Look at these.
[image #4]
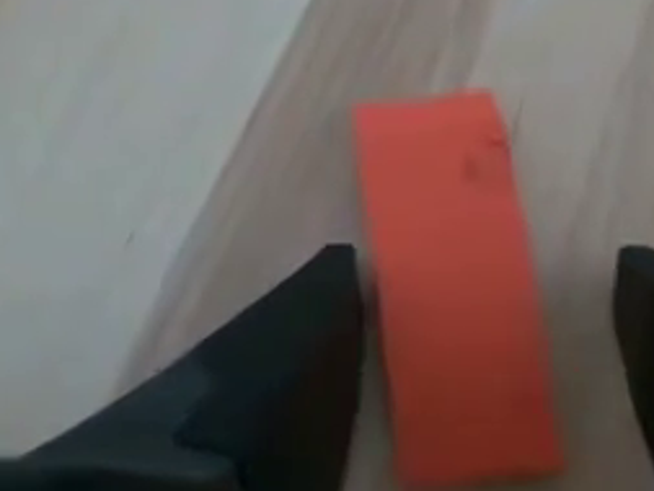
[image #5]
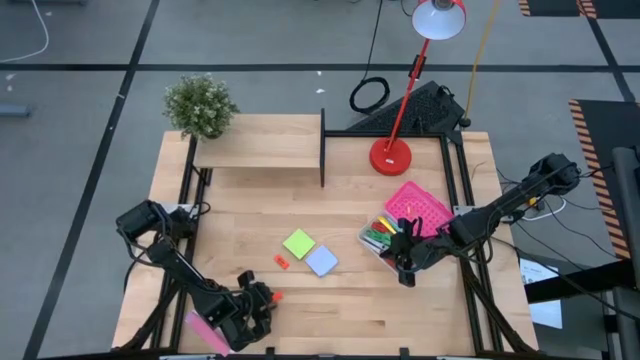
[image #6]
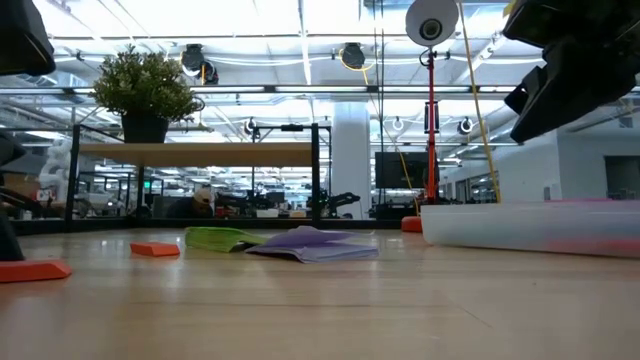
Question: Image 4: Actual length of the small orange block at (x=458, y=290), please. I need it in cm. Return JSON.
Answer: {"estimate_cm": 4.5}

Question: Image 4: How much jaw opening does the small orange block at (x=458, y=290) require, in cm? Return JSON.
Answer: {"estimate_cm": 1.8}

